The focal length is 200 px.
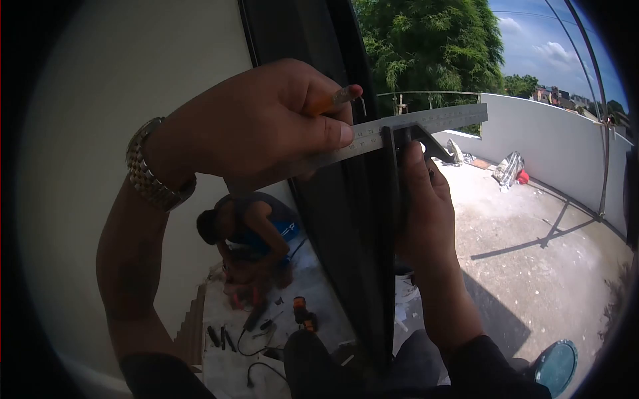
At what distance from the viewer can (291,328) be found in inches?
38.84

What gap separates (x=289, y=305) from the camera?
45.52 inches

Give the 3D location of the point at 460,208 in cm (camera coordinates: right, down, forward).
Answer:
(129.0, 10.4, 167.9)

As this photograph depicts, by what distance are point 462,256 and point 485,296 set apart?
0.40 m

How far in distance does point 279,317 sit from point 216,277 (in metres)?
0.76

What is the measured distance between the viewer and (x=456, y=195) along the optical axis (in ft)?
6.01

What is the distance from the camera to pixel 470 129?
146.26 inches

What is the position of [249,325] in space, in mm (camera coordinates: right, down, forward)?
(-499, 805, 1040)

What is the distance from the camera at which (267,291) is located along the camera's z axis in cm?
122.7

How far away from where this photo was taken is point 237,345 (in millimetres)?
906

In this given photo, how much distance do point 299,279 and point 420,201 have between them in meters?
1.34

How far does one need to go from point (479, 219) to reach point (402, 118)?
6.163 ft

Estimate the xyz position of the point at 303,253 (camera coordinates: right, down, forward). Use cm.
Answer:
(-18.9, 43.9, 155.8)

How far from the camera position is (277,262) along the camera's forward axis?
1282mm

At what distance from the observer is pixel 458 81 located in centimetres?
324.5

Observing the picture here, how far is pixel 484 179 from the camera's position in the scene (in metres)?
1.99
